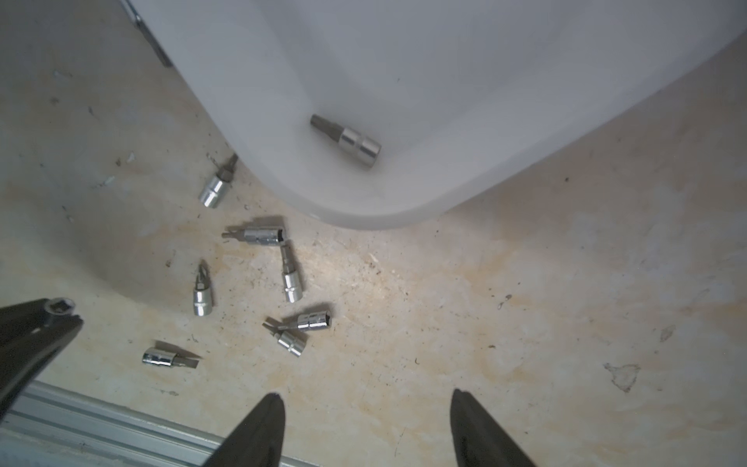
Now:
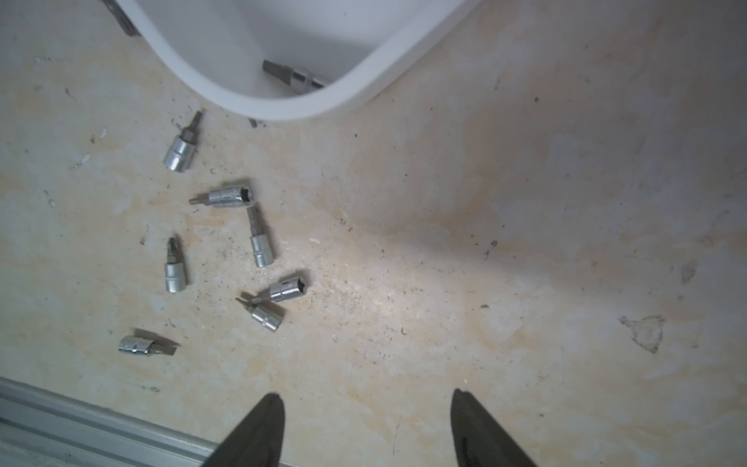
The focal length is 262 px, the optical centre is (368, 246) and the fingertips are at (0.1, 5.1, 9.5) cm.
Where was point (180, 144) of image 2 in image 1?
[216, 183]
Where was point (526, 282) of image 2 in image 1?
[531, 330]
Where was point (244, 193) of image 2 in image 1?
[279, 233]
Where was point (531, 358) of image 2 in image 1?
[525, 389]
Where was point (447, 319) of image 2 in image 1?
[457, 354]
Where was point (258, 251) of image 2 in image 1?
[290, 288]
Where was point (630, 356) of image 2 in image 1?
[607, 393]
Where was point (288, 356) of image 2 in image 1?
[307, 374]
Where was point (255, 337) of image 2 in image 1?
[276, 356]
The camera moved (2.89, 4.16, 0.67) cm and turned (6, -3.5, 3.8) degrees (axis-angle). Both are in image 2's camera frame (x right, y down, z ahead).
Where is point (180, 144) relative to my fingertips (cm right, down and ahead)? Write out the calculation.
Same point in image 1: (216, 183)
Lens distortion: small
Without the rotation = (216, 183) rotated by (-6, 3.5, -3.8) degrees = (236, 222)
Disparity in y = 222 - 144 = 78 px
Pixels from centre = 222 - 246 = -24 px
Depth = (focal length × move down - pixels from centre × move ahead) / disparity = (262 × 4.16 - (-24) × 0.67) / 78 = (1089.92 - (-16.08)) / 78 = 1106 / 78 = 14.2 cm
Right of the camera ≈ -10.2 cm
Down from the camera ≈ -5.2 cm
From the fingertips = (right, down, depth) - fingertips = (-10.2, -5.2, 14.2) - (0.1, 5.1, 9.5) = (-10.3, -10.3, 4.7) cm
Between the fingers? no
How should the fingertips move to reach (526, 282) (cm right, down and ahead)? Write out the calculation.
Same point in image 1: (531, 330)
Lens distortion: small
Without the rotation = (531, 330) rotated by (-6, 3.5, -3.8) degrees = (568, 353)
Disparity in y = 353 - 282 = 71 px
Pixels from centre = 353 - 246 = 107 px
Depth = (focal length × move down - pixels from centre × move ahead) / disparity = (262 × 4.16 - 107 × 0.67) / 71 = (1089.92 - 71.69) / 71 = 1018.23 / 71 = 14.3 cm
Right of the camera ≈ 8.6 cm
Down from the camera ≈ 1.8 cm
From the fingertips = (right, down, depth) - fingertips = (8.6, 1.8, 14.3) - (0.1, 5.1, 9.5) = (8.5, -3.3, 4.8) cm
Between the fingers? no
